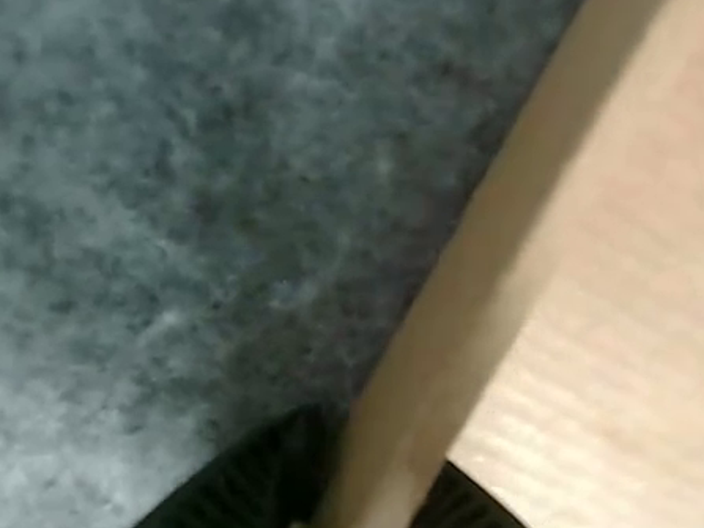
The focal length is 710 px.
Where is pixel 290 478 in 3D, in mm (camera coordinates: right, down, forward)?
(-9, 30, 100)

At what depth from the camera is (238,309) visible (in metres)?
0.097

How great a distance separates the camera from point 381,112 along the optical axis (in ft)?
0.297

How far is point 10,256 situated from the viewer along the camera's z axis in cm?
9.5

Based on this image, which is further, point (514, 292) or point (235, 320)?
point (235, 320)

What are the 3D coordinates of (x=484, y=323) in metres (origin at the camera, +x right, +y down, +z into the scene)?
(0.014, 0.007, 0.077)

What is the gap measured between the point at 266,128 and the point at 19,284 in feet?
0.128

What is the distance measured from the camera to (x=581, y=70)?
8.2 cm

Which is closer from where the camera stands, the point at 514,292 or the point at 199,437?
the point at 514,292

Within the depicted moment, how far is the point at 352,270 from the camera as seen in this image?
96 millimetres

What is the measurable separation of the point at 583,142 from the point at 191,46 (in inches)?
1.89

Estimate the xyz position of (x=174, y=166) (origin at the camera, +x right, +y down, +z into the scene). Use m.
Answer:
(-0.023, -0.012, 0.092)

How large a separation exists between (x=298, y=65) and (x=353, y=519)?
0.183 feet

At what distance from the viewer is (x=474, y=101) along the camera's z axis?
90 millimetres

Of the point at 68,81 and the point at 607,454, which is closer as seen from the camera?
the point at 68,81

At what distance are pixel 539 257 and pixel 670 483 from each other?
6.1 cm

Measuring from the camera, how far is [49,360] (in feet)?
0.324

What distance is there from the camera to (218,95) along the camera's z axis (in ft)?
0.296

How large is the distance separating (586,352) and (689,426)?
0.076 ft

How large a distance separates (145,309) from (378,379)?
3.3 cm

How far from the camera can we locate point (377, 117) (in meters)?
0.091
